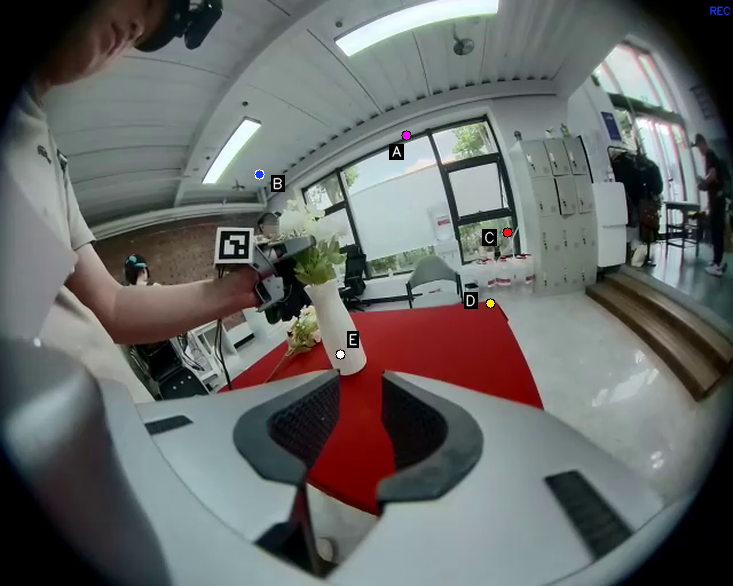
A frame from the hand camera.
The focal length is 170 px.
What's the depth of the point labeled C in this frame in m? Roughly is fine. Estimated at 2.2 metres.
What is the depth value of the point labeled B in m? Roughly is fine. It's 2.5 metres away.
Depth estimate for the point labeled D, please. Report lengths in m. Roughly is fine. Around 0.5 metres.
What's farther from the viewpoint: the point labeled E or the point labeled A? The point labeled A, by depth.
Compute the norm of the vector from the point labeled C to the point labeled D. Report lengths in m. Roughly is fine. Just about 2.6 metres.
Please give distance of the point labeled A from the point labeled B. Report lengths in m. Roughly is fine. Estimated: 2.6 metres.
